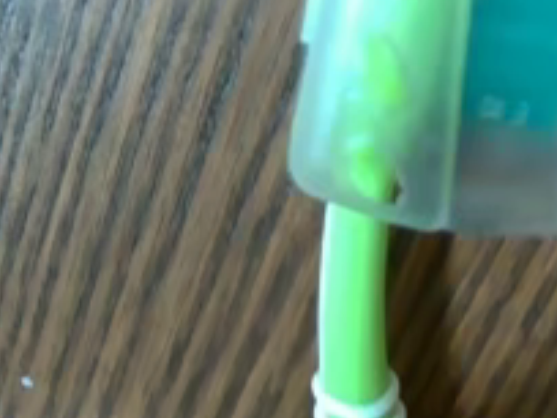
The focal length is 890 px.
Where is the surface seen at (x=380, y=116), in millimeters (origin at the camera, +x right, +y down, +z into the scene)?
(9, -8, 73)

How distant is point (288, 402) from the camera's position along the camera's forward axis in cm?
9.4

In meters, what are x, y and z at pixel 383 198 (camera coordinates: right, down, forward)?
(0.009, -0.001, 0.076)

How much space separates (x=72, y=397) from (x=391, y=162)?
0.046 metres

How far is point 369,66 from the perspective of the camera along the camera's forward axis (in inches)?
2.83

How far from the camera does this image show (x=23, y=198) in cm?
8.8

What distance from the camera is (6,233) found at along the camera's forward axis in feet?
0.294

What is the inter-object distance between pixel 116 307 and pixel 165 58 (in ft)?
0.088

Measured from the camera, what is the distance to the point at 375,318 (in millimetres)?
84

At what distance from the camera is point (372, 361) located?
85 mm

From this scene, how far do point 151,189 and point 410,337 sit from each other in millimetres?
29

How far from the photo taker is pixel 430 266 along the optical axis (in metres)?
0.084

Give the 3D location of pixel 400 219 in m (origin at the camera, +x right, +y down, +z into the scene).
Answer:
(0.011, 0.001, 0.077)

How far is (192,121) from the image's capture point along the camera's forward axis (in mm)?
82

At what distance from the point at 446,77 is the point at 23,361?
0.055m

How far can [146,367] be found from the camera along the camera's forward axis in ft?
0.310

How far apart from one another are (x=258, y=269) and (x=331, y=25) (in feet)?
0.086

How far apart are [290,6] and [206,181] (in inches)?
0.73
